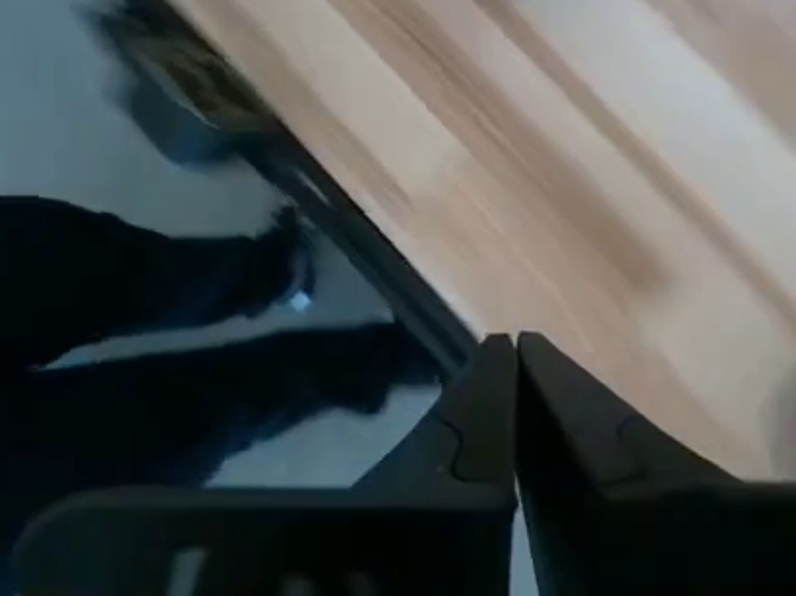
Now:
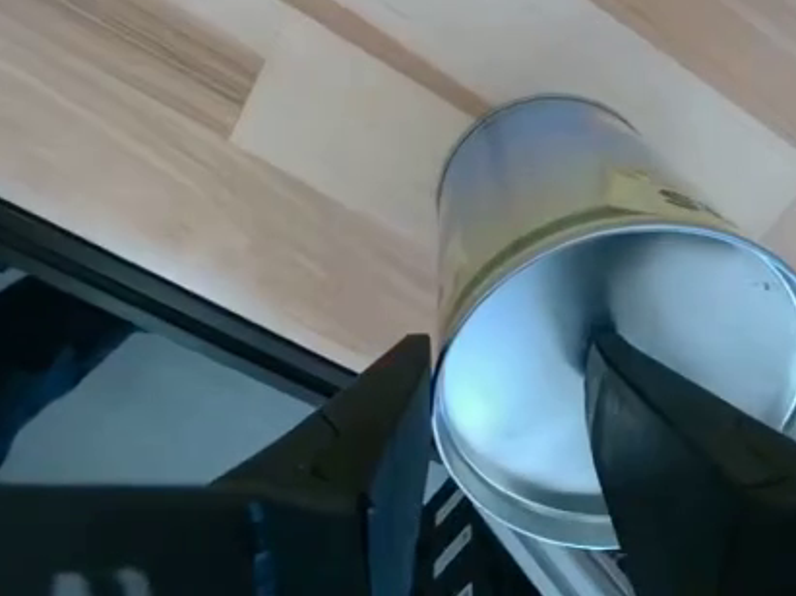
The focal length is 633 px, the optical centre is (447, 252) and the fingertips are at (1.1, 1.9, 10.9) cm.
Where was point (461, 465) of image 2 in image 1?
out of view
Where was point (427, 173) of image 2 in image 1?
[761, 395]
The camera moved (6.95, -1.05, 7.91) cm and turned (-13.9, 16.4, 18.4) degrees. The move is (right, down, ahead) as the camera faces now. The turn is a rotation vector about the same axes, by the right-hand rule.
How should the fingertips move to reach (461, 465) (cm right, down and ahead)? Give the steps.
Match in image 1: out of view, so can't triangulate
Estimated depth ≈ 11.0 cm
Right of the camera = (x − centre x) × depth ÷ focal length = (461 − 447) × 11.0 ÷ 633 = 0.2 cm
Down from the camera = (y − centre y) × depth ÷ focal length = (465 − 252) × 11.0 ÷ 633 = 3.7 cm
Offset = (right, down, depth) − fingertips = (0.2, 3.7, 11.0) − (1.1, 1.9, 10.9) = (-0.9, 1.8, 0.1) cm
Is that point where the fingertips would close? maybe
